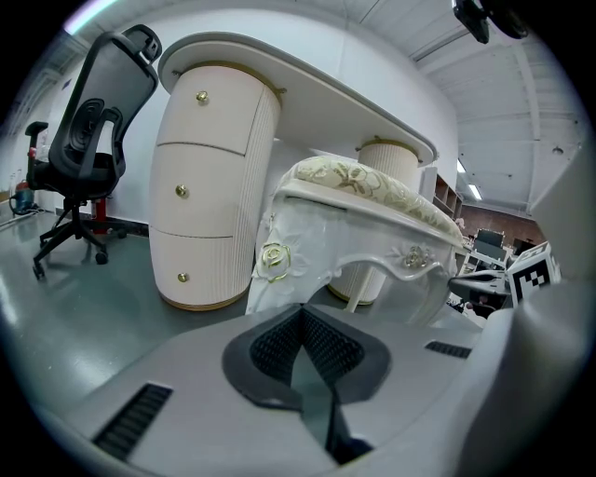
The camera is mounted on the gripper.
depth at point <307, 322>: 96 mm.
nearer the camera, point <393, 216> or point <340, 111>: Point <393, 216>.
farther of point <289, 118> and point <283, 348>: Point <289, 118>.
distance between point <393, 216> and point <327, 342>: 116 mm.
point <379, 328> camera distance: 71 mm.
